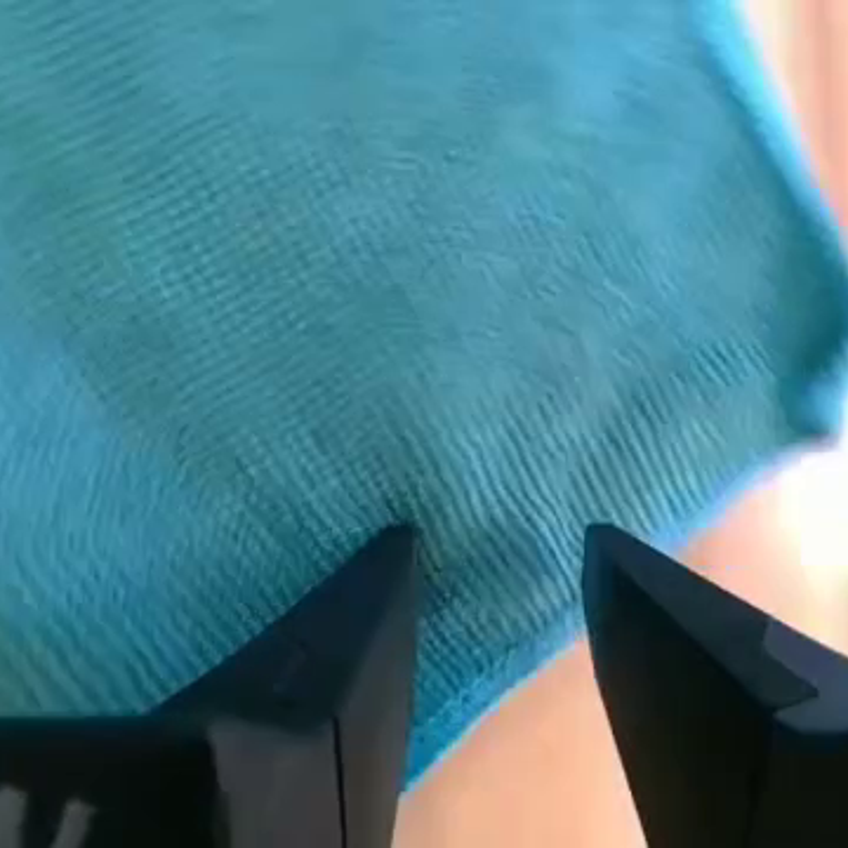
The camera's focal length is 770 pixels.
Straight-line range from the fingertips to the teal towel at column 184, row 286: 5.7 centimeters.
